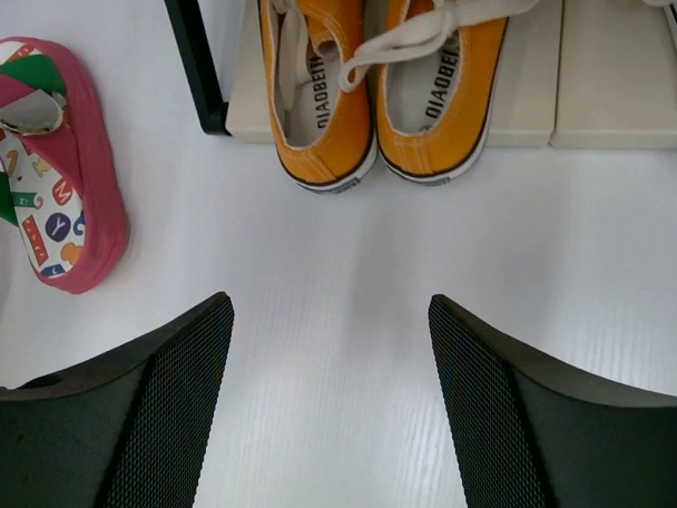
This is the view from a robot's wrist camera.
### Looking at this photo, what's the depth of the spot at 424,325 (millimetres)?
299 mm

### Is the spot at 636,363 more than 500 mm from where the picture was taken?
no

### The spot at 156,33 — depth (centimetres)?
39.1 cm

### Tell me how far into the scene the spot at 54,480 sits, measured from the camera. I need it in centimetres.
6.2 cm

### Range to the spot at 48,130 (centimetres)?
34.7 cm

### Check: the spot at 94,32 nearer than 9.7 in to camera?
no

